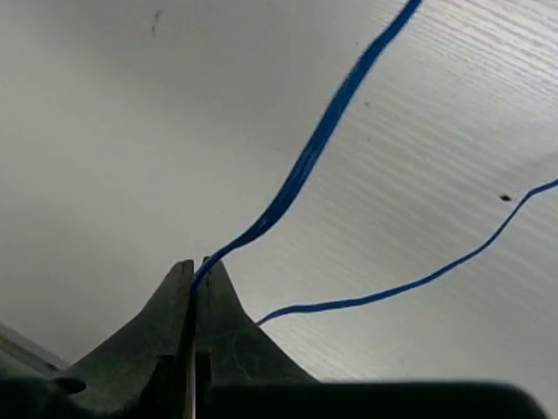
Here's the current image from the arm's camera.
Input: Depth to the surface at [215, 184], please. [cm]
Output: 30.2 centimetres.
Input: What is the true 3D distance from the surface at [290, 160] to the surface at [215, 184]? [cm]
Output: 4.0 centimetres.
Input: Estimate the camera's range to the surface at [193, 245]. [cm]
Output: 30.7 centimetres.
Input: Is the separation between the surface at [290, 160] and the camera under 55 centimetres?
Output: Yes.
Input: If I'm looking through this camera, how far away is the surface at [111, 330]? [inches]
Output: 12.4 inches.
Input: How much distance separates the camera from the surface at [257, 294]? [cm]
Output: 30.9 centimetres.
